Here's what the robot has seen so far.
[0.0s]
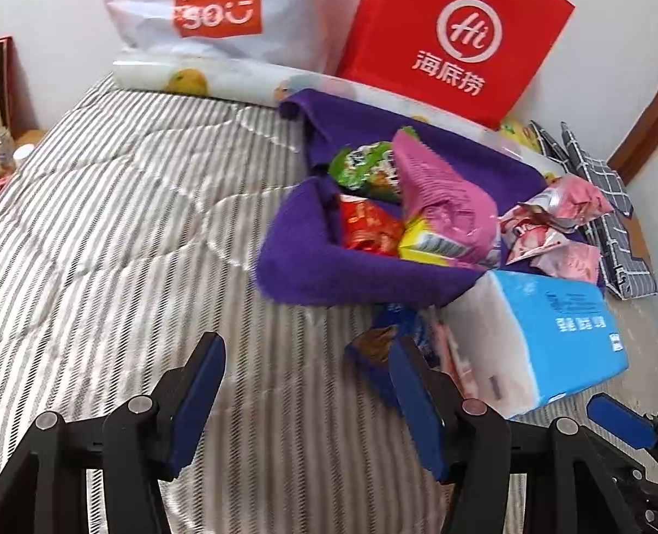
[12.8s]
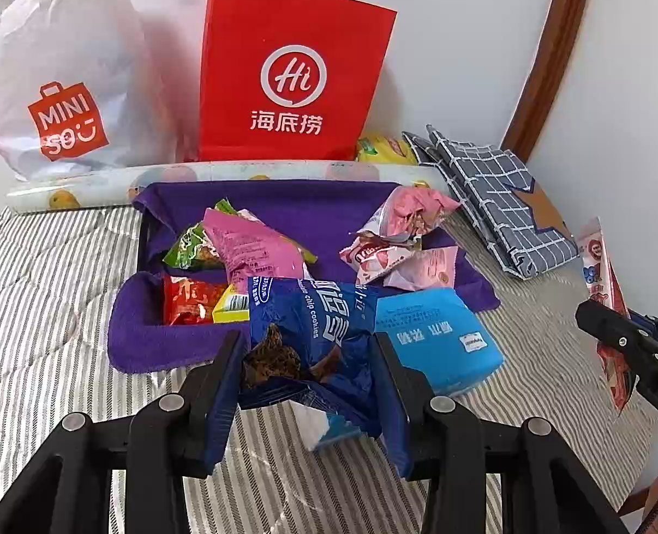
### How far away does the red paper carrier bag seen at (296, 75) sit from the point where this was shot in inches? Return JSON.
{"value_in": 14.5}

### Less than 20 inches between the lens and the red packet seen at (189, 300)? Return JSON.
{"value": true}

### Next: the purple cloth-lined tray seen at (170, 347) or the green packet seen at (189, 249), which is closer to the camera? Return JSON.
{"value": "purple cloth-lined tray"}

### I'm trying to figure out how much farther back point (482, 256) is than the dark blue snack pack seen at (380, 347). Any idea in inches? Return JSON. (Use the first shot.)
{"value_in": 1.5}

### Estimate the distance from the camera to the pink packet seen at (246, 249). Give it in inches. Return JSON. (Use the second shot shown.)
{"value_in": 9.9}

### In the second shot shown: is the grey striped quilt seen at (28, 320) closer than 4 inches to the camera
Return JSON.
{"value": false}

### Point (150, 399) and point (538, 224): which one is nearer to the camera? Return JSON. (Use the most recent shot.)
{"value": "point (150, 399)"}

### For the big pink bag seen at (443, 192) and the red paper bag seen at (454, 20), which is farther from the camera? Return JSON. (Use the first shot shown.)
{"value": "red paper bag"}

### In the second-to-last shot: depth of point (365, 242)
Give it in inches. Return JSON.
{"value_in": 8.0}

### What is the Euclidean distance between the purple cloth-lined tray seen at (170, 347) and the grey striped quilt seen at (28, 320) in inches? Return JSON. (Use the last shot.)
{"value_in": 6.1}

